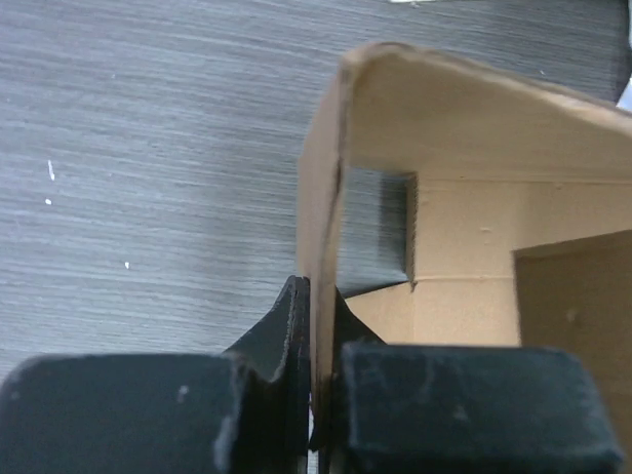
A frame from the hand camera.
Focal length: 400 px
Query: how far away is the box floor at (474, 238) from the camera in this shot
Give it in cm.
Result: About 23.7 cm.
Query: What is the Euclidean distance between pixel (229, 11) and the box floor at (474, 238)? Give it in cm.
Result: About 19.4 cm.
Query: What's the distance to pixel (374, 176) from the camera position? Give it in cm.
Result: About 23.6 cm.
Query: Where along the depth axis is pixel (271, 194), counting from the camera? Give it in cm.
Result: About 23.3 cm.
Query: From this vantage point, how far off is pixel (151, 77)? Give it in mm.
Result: About 228 mm.
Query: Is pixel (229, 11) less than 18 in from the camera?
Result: Yes.
